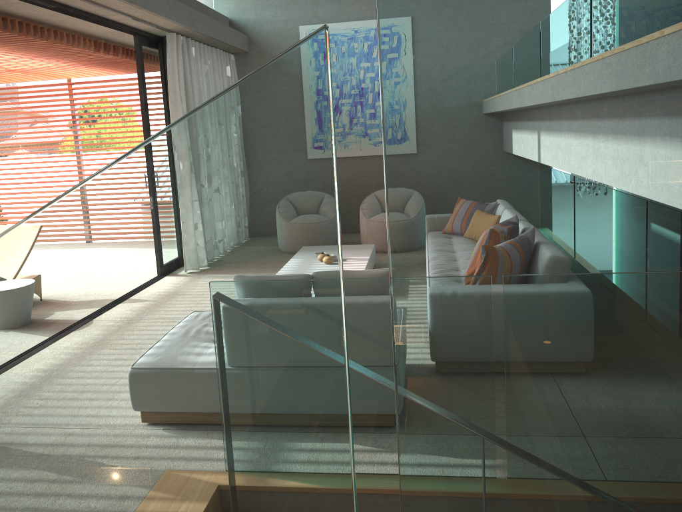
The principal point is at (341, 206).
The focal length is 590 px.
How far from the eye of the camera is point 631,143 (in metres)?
0.50

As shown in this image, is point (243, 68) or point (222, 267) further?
point (243, 68)

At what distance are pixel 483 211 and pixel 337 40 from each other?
8898 millimetres

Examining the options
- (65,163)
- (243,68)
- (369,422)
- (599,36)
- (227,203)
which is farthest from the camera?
(65,163)

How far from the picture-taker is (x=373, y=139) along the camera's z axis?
30.1 feet

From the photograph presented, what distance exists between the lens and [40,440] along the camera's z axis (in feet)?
2.03

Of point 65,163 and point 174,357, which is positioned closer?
point 174,357

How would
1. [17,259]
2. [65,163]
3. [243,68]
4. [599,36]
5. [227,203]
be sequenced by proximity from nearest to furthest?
1. [599,36]
2. [227,203]
3. [17,259]
4. [243,68]
5. [65,163]

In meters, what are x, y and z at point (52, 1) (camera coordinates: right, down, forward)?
(-2.56, -1.82, 5.23)

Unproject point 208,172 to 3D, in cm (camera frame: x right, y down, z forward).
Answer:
(-12, -3, 55)

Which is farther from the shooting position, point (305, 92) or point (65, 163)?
point (65, 163)

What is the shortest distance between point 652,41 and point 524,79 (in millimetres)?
105

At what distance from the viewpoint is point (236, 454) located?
1.94 feet

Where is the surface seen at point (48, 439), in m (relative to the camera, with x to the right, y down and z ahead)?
(-0.31, 0.24, 0.62)

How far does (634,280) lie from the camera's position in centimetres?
51

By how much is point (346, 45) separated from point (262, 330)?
8856 mm

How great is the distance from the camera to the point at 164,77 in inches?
294

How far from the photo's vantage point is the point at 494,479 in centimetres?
56

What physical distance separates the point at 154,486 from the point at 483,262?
407 millimetres

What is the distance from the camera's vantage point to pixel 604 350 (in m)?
0.53

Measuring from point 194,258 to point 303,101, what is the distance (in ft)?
0.60

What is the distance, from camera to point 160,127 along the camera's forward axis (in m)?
7.49

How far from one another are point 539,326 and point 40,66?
8.92 m
